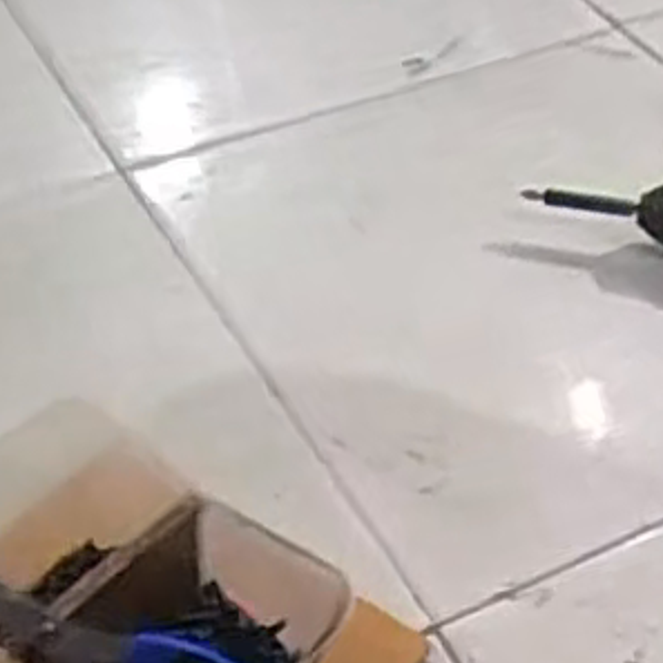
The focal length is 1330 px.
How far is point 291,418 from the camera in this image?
0.70 metres

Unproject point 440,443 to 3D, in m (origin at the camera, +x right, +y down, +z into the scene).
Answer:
(0.057, 0.058, 0.689)

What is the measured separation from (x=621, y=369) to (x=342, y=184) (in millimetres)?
232

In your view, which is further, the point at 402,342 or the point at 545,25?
the point at 545,25

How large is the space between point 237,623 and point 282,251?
0.28m

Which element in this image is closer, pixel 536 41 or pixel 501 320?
pixel 501 320

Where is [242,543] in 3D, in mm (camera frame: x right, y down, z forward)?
(-37, 87, 545)

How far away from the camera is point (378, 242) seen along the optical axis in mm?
812

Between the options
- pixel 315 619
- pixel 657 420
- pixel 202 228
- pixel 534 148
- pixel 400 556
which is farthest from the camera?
pixel 534 148

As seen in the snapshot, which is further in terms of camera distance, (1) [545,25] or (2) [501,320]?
(1) [545,25]

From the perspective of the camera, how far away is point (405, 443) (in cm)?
69.0

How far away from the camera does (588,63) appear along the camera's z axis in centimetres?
95.7

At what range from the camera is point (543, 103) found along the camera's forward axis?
0.94 metres

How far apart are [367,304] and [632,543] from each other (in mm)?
213

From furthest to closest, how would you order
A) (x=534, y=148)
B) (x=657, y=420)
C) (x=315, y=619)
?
(x=534, y=148), (x=657, y=420), (x=315, y=619)

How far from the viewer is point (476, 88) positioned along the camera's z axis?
0.95 m

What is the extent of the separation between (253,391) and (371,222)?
0.17 meters

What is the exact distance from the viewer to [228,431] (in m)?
0.67

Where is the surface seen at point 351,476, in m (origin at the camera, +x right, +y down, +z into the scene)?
(0.010, 0.073, 0.670)

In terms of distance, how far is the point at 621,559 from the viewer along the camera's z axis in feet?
2.10

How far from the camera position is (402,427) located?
27.34 inches

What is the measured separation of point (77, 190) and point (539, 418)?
0.32 meters

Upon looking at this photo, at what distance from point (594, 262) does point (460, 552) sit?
0.24 metres
